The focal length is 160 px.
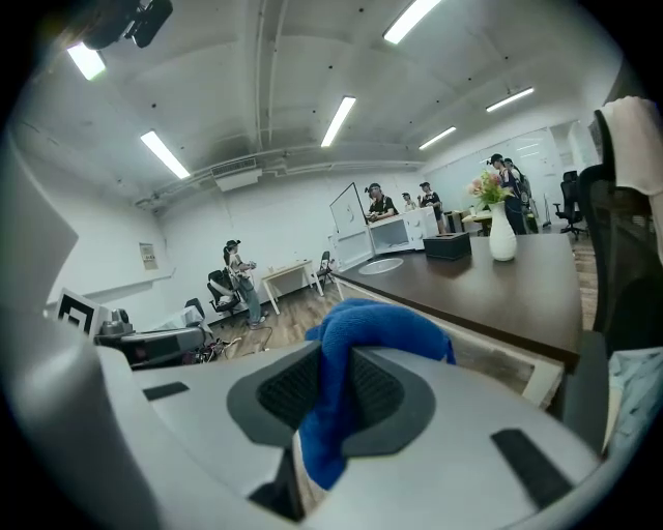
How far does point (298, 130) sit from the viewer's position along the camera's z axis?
2956mm

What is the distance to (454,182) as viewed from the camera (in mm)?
3905

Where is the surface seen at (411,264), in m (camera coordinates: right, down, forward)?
(0.389, 0.002, 0.738)

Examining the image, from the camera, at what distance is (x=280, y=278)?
3716 millimetres

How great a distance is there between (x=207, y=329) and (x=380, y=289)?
9.190 ft

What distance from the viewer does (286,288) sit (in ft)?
12.402

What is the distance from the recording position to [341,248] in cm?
105.4

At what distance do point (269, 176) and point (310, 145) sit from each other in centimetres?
137.8

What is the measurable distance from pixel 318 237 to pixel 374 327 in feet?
13.242

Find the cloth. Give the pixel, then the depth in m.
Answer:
[337, 357], 0.092 m

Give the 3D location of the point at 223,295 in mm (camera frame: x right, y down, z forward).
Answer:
(-2511, 709, 3055)

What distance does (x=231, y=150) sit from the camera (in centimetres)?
258.7

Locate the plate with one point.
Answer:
[380,266]

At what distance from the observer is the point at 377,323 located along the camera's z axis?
0.096 m

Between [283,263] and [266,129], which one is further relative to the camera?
[283,263]

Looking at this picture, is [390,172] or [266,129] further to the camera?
[390,172]

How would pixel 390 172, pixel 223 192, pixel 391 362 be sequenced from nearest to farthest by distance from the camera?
pixel 391 362 → pixel 223 192 → pixel 390 172

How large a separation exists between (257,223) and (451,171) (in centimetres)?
593.8

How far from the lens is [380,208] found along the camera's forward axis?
2.615 metres
